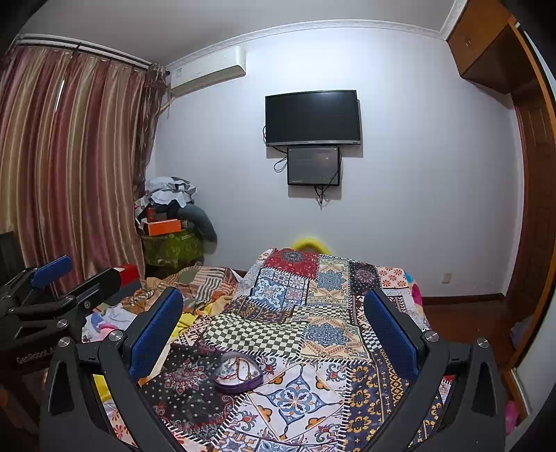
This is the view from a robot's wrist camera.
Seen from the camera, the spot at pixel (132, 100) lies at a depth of 1568 millimeters.
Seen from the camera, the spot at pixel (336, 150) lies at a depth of 1420 millimeters.
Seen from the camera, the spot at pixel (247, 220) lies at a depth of 1846 millimeters.
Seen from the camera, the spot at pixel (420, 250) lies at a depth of 1403 millimeters.
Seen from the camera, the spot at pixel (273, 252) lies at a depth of 1092 millimeters.
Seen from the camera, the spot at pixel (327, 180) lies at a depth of 1492 millimeters.
